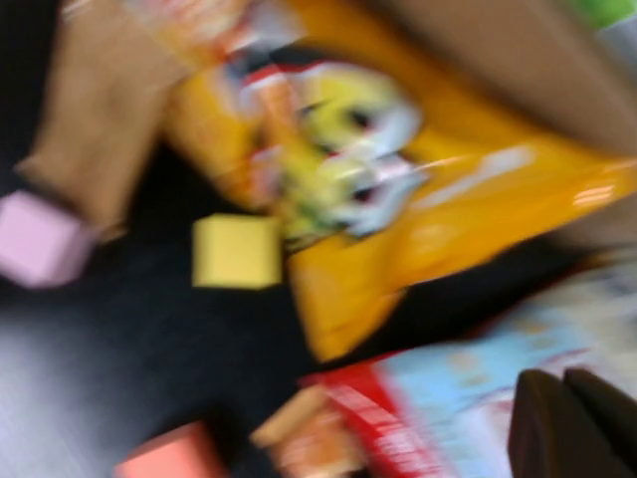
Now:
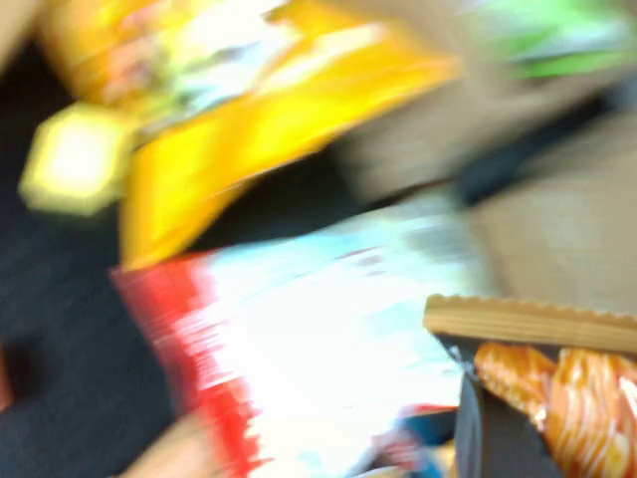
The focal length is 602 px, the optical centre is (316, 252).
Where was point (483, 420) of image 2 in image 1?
on the gripper
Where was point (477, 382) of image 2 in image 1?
on the gripper
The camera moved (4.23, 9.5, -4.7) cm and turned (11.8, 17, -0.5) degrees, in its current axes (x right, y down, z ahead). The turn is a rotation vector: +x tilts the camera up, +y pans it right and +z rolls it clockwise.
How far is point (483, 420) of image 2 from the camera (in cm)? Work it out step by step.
In image 1: it moves with the camera, so can't triangulate
Depth by eye ≈ 9.4 cm
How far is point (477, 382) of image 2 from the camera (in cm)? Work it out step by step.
In image 1: it moves with the camera, so can't triangulate
Depth by eye ≈ 10.6 cm
